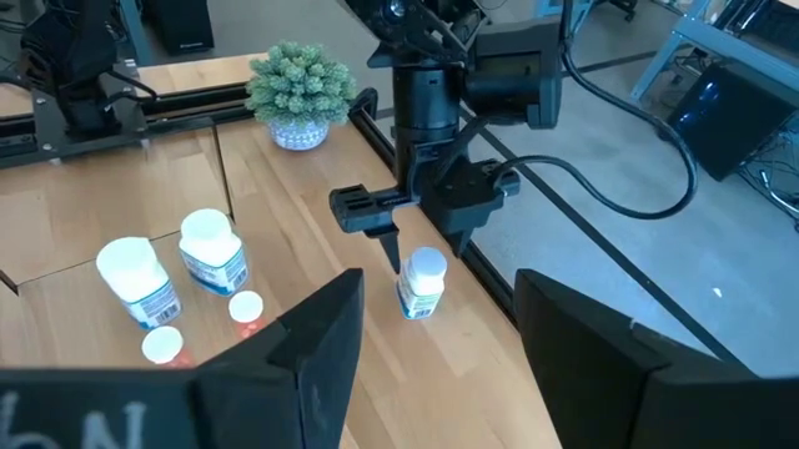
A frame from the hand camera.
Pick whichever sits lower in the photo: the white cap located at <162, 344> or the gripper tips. In the photo, the white cap located at <162, 344> appears lower than the gripper tips.
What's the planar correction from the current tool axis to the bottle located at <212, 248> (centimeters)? Shift 18 centimeters to the left and 9 centimeters down.
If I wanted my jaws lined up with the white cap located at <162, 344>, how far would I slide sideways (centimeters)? Just about 19 centimeters to the left.
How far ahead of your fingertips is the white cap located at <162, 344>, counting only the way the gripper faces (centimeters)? Approx. 15 centimeters.
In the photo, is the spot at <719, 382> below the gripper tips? Yes.
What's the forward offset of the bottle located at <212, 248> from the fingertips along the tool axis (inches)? Roughly 9 inches ahead of the tips.
